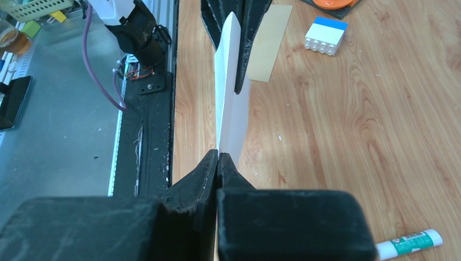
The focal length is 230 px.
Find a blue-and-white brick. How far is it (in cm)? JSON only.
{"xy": [327, 30], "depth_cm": 46.0}
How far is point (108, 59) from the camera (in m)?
0.623
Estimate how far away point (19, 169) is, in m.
0.541
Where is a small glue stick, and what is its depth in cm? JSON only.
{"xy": [424, 239], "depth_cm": 30.8}
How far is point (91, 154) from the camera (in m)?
0.510
